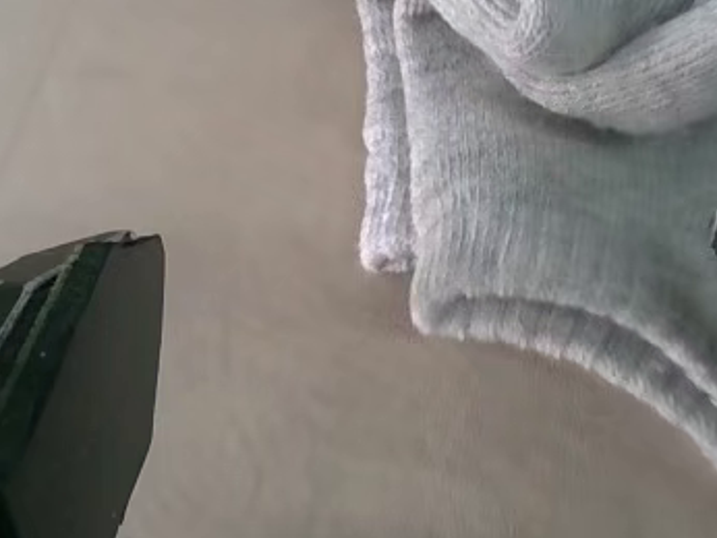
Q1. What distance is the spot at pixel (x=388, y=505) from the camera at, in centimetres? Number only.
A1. 10.8

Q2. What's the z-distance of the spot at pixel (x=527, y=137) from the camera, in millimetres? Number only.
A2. 115

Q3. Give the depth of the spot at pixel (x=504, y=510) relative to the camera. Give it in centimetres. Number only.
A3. 10.6

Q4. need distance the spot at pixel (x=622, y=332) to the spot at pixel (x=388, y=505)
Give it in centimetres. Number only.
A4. 3.8

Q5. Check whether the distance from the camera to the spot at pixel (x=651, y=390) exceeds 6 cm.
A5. yep

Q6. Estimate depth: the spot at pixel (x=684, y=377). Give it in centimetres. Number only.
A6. 10.5

